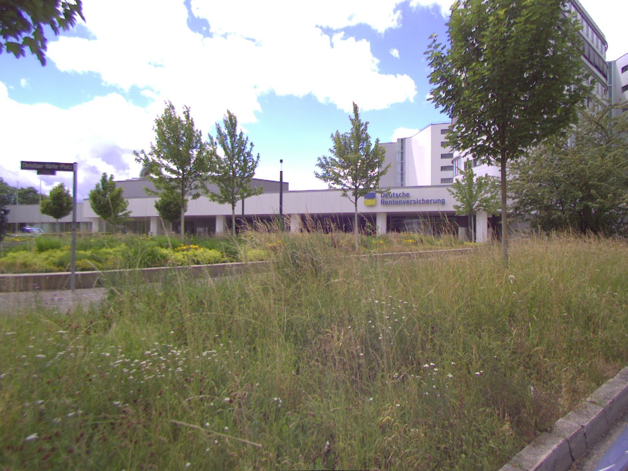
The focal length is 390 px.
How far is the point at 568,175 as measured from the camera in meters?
14.0

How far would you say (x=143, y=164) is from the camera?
1728 centimetres

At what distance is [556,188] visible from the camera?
47.8 feet

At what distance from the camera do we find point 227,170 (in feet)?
67.6

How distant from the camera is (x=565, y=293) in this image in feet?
15.8

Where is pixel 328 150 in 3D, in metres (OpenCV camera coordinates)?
(0.72, -3.94, 18.64)

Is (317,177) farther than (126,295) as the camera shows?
Yes

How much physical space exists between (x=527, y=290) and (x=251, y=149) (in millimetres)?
17162

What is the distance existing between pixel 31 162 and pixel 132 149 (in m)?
7.93

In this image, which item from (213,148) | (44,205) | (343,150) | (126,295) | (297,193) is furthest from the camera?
(297,193)

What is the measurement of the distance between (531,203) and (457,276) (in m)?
12.8

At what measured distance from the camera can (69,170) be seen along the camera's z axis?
31.2 ft

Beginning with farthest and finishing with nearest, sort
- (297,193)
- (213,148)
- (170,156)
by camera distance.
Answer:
(297,193)
(213,148)
(170,156)

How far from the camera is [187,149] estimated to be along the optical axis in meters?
17.0

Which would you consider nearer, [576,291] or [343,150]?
[576,291]

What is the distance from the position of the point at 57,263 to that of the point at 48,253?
1.97ft

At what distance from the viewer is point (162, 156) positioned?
54.4 ft

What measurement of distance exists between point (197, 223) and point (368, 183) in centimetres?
4318

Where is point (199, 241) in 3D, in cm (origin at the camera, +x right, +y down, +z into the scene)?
(-458, 23, 1578)

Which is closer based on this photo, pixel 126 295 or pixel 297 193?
pixel 126 295

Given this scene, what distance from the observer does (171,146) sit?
16.4 metres

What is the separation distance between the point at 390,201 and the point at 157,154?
26558 mm

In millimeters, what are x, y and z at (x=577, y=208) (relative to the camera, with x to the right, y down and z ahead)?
(9753, -962, 14016)
